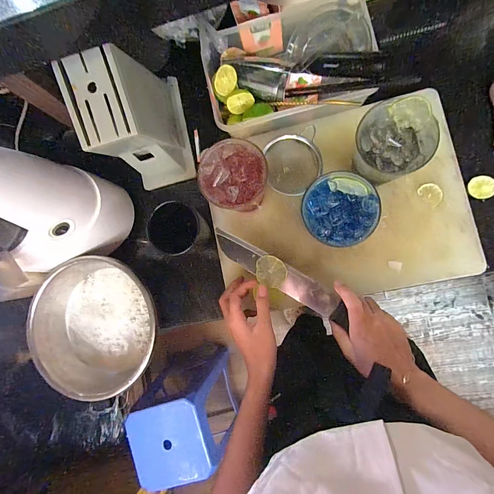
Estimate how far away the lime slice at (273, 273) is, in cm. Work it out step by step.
Edges: (271, 255), (271, 288)
Physical size ≈ 5.0 cm
Apparent size = 288 - 255 = 33 px
Focal length ≈ 290 px
Distance = focal length · physical size / apparent size = 290 · 5.0 / 33 = 43.9 cm
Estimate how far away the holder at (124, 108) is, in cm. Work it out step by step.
Edges: (104, 44), (153, 190)
Physical size ≈ 23.2 cm
Apparent size = √((153 - 104)² + (190 - 44)²) = 154 px
Distance = focal length · physical size / apparent size = 290 · 23.2 / 154 = 43.7 cm
